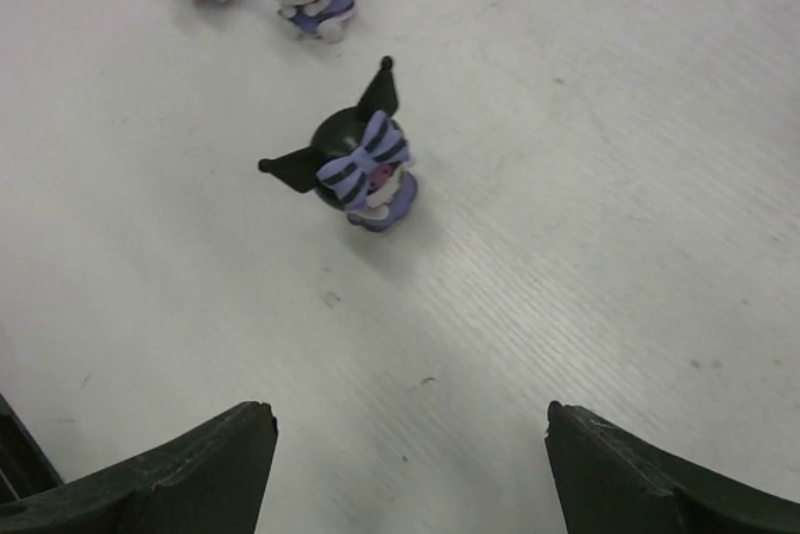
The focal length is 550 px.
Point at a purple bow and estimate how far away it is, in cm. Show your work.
Location: (383, 146)
Endpoints: (337, 195), (399, 131)
Size in pixels = √((399 - 337)² + (195 - 131)²) = 89 px
Physical size ≈ 2.9 cm
Depth = focal length · physical size / size in pixels = 550 · 2.9 / 89 = 17.9 cm
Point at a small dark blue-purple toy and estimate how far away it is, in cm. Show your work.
Location: (312, 13)
Endpoints: (282, 16), (351, 16)
Size in pixels = 351 - 282 = 69 px
Physical size ≈ 3.0 cm
Depth = focal length · physical size / size in pixels = 550 · 3.0 / 69 = 23.9 cm
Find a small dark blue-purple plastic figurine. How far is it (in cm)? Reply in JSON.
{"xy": [355, 162], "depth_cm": 17.6}
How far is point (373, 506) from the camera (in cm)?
20.4
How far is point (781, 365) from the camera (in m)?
0.19
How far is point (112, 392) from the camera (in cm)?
23.5
